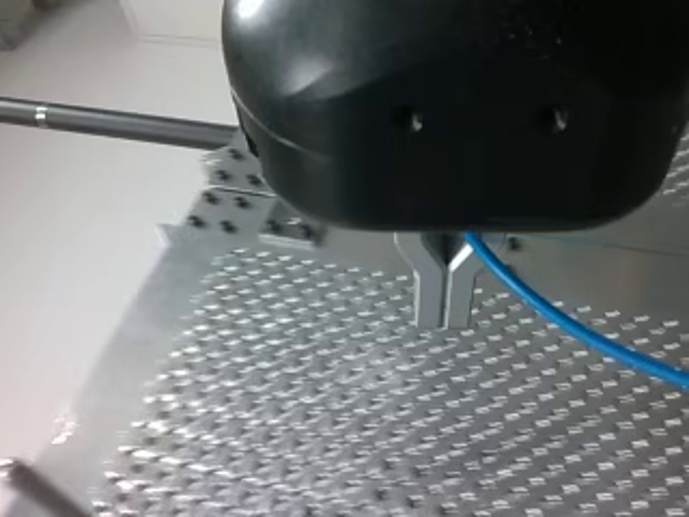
Between the point at (18, 281) and the point at (201, 425), which is nearer the lens?
Answer:
the point at (201, 425)
The point at (662, 281): less than 1 m from camera? (yes/no)
Answer:
yes
Give the depth of the point at (405, 287) relative to the camera. (in metres) Round it.
Answer:
around 0.51 m
What depth would a depth sensor at the camera report for the point at (498, 334), in metres? Round it.
Answer:
around 0.47 m
Camera-to-point at (59, 459) range, in metres? Round it.
Answer:
around 0.45 m
Camera distance of the point at (166, 322), in metres? Round it.
Answer:
around 0.52 m
Measure the straight-line distance from the point at (405, 287) to the point at (662, 281). (in metres) Round it.
Answer:
around 0.19 m
